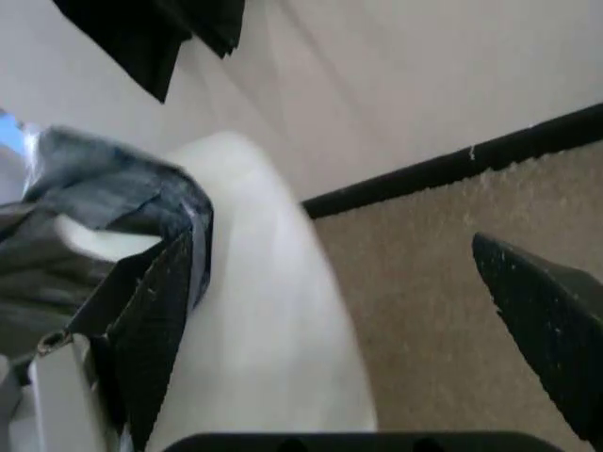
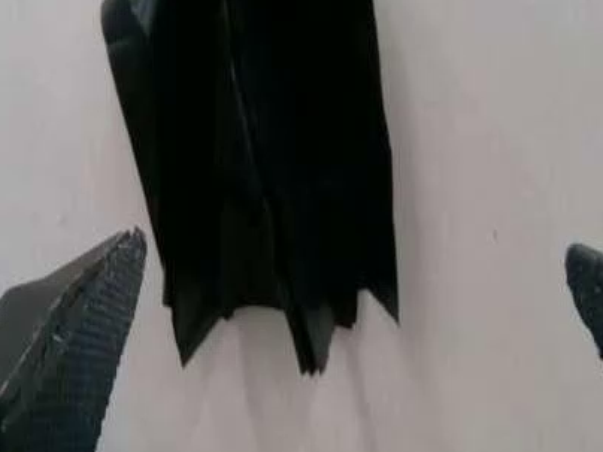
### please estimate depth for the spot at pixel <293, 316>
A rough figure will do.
About 40 centimeters.

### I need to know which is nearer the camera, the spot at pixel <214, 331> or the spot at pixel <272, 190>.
The spot at pixel <272, 190>.

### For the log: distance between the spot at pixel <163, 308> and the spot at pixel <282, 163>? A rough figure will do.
About 27 centimeters.

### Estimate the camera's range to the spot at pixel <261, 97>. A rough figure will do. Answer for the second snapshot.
About 38 centimeters.

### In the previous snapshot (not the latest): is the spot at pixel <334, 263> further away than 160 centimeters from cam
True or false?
False.

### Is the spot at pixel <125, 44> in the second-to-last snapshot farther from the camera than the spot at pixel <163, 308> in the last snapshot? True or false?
False.

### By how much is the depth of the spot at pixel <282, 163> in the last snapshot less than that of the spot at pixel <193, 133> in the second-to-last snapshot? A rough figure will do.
19 centimeters.

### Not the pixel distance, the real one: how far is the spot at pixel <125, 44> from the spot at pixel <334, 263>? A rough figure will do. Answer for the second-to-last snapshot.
About 45 centimeters.

